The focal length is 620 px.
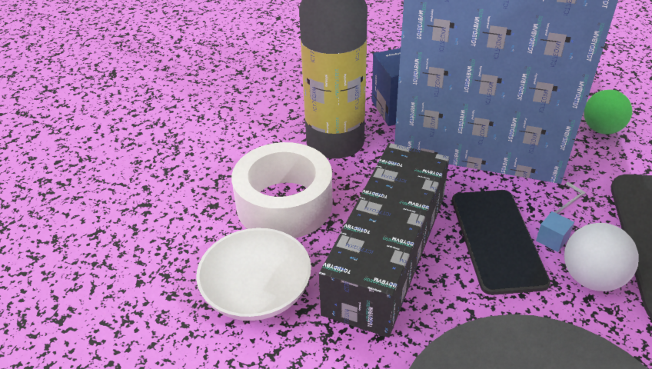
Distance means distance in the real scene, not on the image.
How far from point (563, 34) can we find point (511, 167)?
180 millimetres

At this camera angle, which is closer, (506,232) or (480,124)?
(506,232)

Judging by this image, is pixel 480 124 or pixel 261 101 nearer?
pixel 480 124

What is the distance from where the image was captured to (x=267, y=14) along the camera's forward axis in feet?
3.541

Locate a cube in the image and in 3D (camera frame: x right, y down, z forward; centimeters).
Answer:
(554, 231), at (23.9, 4.9, 64.9)

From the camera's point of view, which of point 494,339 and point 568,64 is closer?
point 494,339

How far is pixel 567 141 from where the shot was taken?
69.9cm

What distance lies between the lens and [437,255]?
66.2cm

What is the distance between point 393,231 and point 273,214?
0.135m

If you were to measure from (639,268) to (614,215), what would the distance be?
0.284ft

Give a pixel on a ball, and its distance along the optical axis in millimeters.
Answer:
[607,111], 772 millimeters

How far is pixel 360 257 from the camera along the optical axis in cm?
57.5

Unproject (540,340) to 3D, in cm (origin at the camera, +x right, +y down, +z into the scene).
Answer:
(19.6, 14.2, 56.8)

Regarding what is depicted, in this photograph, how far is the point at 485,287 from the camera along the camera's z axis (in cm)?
61.9

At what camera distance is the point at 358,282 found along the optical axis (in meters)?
0.554

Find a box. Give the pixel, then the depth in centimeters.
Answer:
[384,240], 59.1 centimeters

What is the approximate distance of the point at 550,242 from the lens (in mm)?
661

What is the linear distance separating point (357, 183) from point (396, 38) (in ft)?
1.173

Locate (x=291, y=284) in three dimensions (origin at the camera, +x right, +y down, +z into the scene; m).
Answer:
(-0.035, 0.101, 0.629)

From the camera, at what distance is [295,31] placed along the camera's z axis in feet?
3.380
